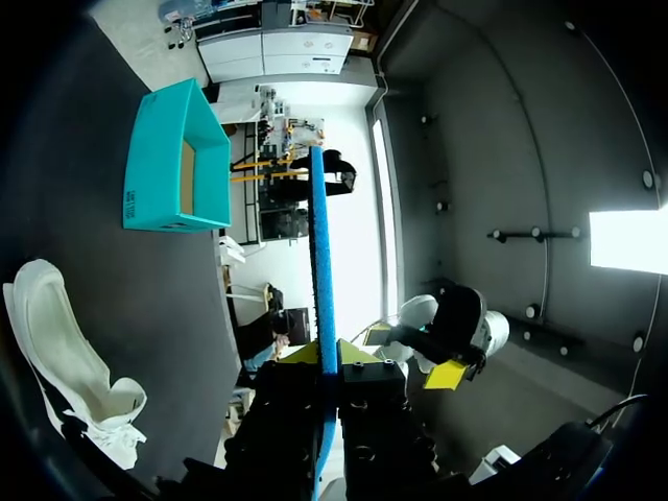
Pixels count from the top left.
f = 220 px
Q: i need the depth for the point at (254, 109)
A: around 2.24 m
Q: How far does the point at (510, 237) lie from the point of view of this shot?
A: around 1.76 m
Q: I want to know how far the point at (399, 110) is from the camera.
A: around 2.96 m
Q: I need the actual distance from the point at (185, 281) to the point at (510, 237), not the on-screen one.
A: around 2.63 m
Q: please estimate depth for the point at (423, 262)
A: around 3.15 m
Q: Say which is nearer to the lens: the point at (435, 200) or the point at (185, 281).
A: the point at (185, 281)
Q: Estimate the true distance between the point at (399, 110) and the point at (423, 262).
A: around 2.54 m
